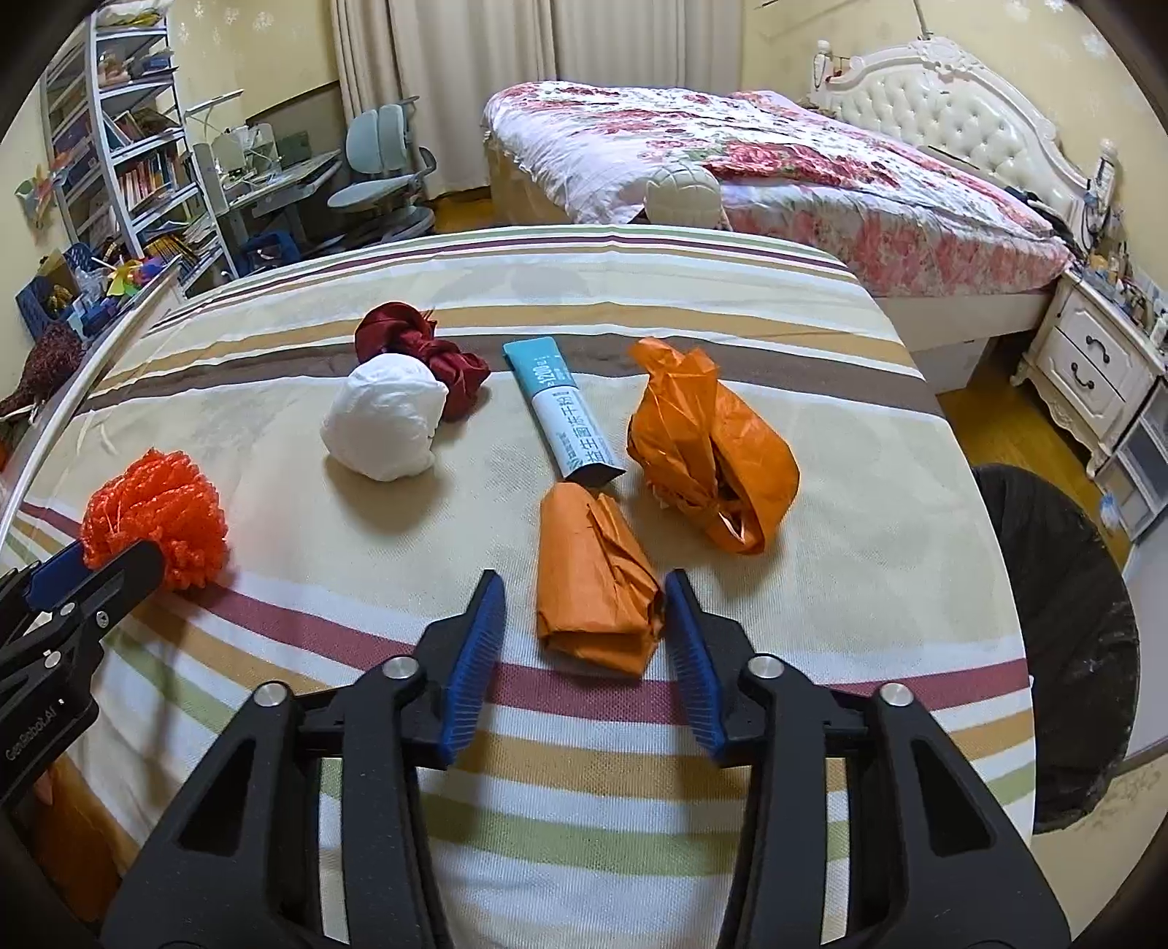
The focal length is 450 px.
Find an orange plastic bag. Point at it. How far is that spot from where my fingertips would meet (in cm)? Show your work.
Where the fingertips would meet: pixel (589, 595), depth ≈ 12.9 cm
Orange plastic bag: pixel (712, 459), depth ≈ 11.8 cm
Ahead = object depth − fingertip depth = 11.8 − 12.9 = -1.1 cm
Right of the fingertips ≈ 3.3 cm
Down from the fingertips ≈ -4.0 cm
Distance = √(ahead² + right² + down²) = √((-1.1)² + 3.3² + (-4.0)²) = 5.3 cm
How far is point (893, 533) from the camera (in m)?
0.133
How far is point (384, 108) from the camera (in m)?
1.526
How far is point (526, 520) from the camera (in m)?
0.145
